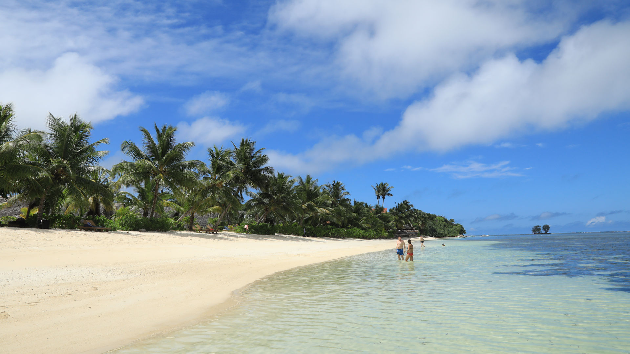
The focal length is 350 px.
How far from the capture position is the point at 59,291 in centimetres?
761

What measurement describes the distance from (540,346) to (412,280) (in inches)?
272

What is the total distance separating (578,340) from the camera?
554 cm

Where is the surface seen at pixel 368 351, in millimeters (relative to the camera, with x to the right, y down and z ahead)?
(769, 2504, 4953)

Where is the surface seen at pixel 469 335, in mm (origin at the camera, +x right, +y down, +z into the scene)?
(2587, 2648, 5781)

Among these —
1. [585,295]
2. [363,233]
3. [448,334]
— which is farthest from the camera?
[363,233]

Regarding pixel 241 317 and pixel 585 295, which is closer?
pixel 241 317

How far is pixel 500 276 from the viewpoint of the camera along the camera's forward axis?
43.5 feet

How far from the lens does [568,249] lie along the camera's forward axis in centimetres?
3522

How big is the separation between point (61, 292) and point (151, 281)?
2.43m

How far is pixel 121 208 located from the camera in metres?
33.4

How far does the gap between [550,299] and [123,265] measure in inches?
506

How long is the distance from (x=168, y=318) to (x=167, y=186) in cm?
2277

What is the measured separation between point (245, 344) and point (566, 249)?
39.8m

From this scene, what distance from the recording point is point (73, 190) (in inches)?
814

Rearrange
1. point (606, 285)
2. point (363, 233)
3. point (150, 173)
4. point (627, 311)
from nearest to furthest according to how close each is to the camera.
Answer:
point (627, 311), point (606, 285), point (150, 173), point (363, 233)

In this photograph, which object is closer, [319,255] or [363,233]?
[319,255]

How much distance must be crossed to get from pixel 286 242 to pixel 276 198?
7728mm

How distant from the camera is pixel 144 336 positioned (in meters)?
5.44

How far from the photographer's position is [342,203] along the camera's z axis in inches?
2100

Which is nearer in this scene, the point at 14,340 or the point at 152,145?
the point at 14,340

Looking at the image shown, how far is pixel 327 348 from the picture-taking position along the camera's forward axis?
5023mm

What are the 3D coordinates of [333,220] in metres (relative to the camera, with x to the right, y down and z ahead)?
(2.62, 6.30, 49.69)
